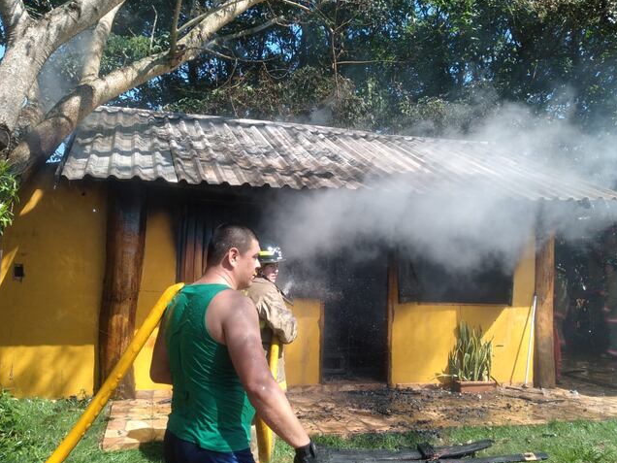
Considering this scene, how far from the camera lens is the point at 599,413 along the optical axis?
7.12 meters

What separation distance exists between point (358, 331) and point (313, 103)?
594 cm

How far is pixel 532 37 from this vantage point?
14.9 meters

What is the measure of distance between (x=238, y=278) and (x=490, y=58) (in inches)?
591

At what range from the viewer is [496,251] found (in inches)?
337

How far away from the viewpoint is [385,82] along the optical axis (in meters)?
15.2

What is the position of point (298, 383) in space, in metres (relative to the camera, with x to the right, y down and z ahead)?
(-0.14, 2.12, 7.62)

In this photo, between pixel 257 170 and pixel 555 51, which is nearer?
pixel 257 170

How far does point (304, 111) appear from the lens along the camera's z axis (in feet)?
42.5

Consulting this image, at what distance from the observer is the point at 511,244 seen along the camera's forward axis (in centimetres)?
860

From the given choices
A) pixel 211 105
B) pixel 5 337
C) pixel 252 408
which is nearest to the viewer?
pixel 252 408

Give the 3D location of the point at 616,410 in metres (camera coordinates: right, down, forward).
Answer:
(4.12, 2.39, 7.31)

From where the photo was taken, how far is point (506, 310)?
8.57 meters

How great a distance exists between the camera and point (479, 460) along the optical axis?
5.07 metres

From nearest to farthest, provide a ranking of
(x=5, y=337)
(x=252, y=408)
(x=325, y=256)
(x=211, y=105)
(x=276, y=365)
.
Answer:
(x=252, y=408)
(x=276, y=365)
(x=5, y=337)
(x=325, y=256)
(x=211, y=105)

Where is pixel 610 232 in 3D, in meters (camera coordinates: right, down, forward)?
(6.50, 0.02, 11.86)

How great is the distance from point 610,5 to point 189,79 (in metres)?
10.5

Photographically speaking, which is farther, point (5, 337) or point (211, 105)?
point (211, 105)

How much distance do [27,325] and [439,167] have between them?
609cm

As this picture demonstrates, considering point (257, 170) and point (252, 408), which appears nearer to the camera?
point (252, 408)

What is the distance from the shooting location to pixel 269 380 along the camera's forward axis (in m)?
2.25

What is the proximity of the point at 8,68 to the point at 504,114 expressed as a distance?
40.7 feet

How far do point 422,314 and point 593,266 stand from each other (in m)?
6.31
